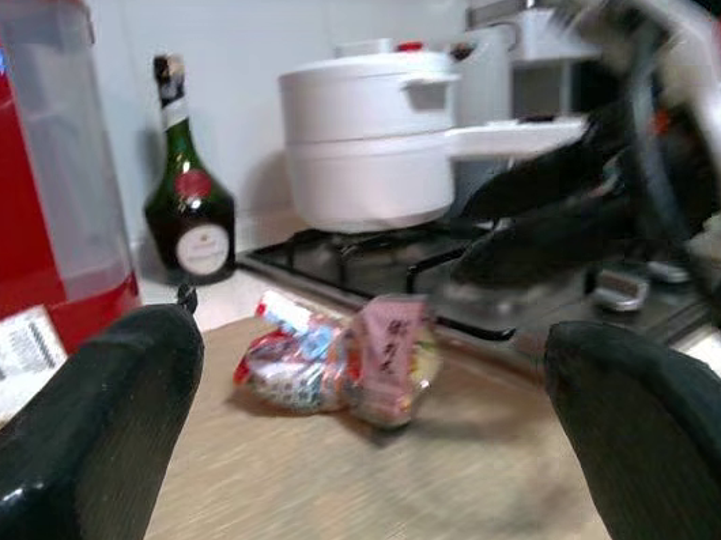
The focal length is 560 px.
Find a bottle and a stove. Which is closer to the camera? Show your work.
Bottle: pixel (191, 208), depth ≈ 57.9 cm
Stove: pixel (633, 293), depth ≈ 39.0 cm
Comparison: 39.0 < 57.9
Answer: stove
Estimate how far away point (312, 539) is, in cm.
23.4
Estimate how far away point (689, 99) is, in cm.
19.1
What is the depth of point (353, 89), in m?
0.53
